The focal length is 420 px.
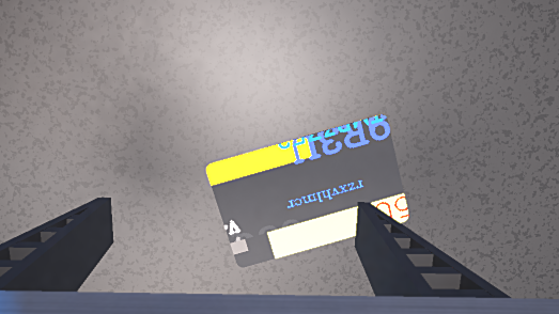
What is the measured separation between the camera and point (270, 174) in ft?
0.638

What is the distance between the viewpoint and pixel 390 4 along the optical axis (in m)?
0.181

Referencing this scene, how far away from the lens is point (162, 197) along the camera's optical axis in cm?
19.4

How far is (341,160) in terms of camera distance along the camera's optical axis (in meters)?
0.195

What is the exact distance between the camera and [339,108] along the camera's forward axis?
19.0 centimetres

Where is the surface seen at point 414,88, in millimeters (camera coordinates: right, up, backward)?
(61, 31, -191)

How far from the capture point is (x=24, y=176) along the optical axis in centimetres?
18.6

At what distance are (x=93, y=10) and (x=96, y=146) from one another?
0.058 metres

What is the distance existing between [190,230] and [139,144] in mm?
47

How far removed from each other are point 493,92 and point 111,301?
0.191 meters

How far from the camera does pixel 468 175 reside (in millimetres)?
203

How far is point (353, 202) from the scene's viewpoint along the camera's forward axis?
0.201 metres

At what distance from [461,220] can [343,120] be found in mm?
78

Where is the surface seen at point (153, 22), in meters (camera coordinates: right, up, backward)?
(-0.053, 0.057, -0.175)
